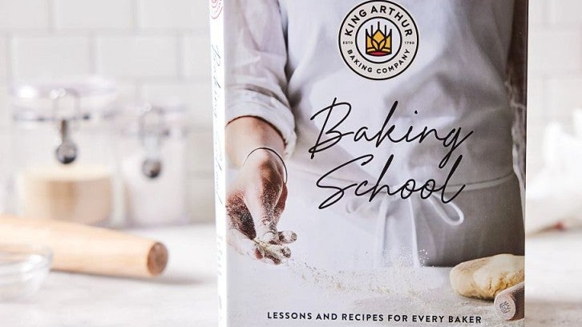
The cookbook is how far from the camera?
95 centimetres.
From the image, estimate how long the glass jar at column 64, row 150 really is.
14 centimetres.
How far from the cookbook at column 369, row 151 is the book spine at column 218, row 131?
11 centimetres.
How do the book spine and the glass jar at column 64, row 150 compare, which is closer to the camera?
The book spine.
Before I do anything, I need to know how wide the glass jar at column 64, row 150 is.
10 centimetres.
